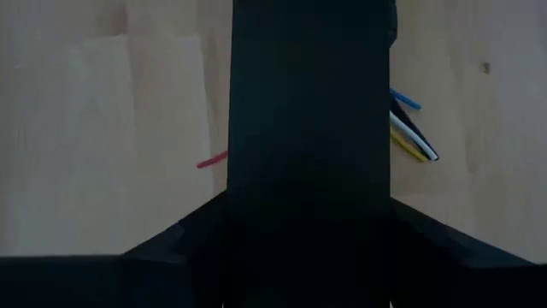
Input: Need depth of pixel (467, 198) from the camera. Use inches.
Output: 5.6 in.
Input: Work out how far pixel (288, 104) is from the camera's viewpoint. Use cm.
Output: 8.2 cm from the camera.
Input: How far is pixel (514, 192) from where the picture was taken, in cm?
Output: The camera is 14.0 cm from pixel (514, 192).
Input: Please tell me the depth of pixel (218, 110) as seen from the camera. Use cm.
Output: 16.2 cm from the camera.
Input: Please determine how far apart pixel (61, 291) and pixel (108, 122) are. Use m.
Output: Somewhere around 0.156 m.
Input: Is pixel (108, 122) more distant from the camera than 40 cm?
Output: No.
